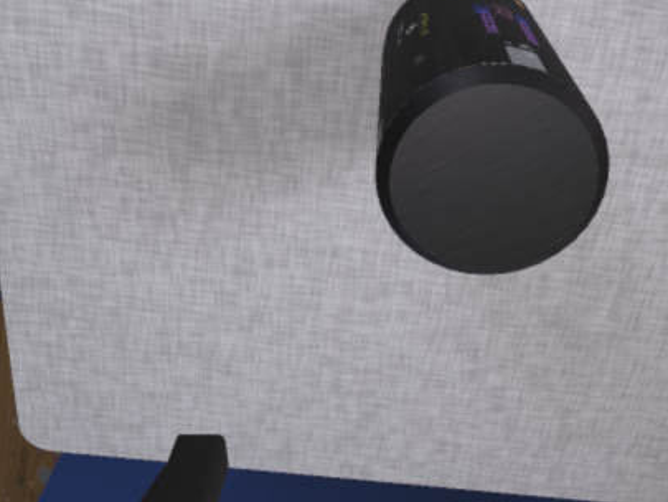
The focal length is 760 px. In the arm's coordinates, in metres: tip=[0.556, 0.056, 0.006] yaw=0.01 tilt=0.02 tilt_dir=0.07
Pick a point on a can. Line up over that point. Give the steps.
Can: at (482, 132)
Going straight down, the gripper lands at: (442, 170)
Offset right in the image ≈ 0.011 m
Offset up in the image ≈ 0.011 m
Image right, in the arm's axes = (cos(yaw), sin(yaw)) = (cos(0.01), sin(0.01)) = (1.000, 0.010)
Image up, in the arm's axes = (-sin(yaw), cos(yaw)) = (-0.010, 1.000)
Move = offset right * image right + offset up * image up = 0.011 * (1.000, 0.010) + 0.011 * (-0.010, 1.000) = (0.011, 0.011) m
New position = tip + move = (0.556, 0.056) + (0.011, 0.011) = (0.567, 0.067) m
Distance to move = sqrt(0.011^2 + 0.011^2) = 0.016 m
Already lined up (within 0.02 m)? 0.016 < 0.02, so yes
